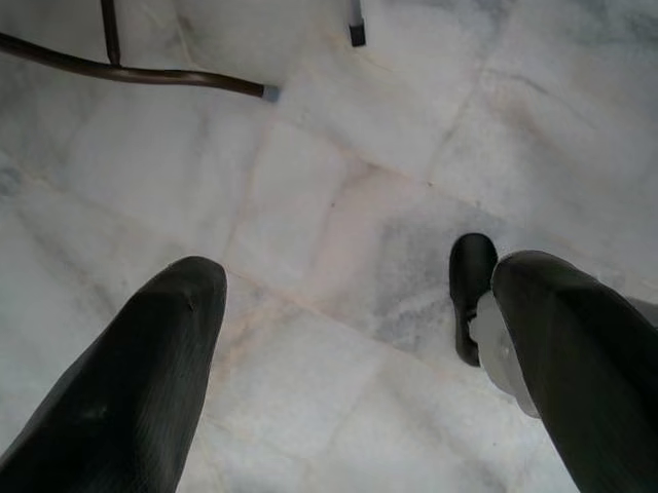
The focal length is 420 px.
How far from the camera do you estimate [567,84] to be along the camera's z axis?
611 mm

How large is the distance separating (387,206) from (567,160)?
269 mm

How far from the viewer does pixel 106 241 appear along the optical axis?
0.709 metres

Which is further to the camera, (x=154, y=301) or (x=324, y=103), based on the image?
(x=324, y=103)

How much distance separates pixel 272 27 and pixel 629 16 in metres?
0.527

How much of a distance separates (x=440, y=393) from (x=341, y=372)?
5.95 inches

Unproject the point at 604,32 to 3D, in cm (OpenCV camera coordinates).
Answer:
(39.3, -31.3, 60.7)

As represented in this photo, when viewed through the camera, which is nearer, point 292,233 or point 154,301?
point 154,301

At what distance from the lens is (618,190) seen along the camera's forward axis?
60.2 centimetres

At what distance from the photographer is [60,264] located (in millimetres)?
725

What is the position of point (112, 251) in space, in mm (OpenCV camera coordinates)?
(-372, 7, 707)

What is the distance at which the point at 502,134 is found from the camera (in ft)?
2.036

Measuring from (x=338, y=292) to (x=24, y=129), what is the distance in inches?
26.15

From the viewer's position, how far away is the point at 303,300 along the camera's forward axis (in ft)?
2.147

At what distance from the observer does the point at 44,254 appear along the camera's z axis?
28.80 inches

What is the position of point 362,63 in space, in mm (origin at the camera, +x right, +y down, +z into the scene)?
(45, -285, 647)

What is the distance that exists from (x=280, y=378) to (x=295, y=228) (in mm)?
237

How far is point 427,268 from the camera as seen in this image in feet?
2.070

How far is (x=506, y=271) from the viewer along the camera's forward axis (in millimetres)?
97

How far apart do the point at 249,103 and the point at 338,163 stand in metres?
0.177

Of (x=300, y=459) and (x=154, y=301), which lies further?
(x=300, y=459)
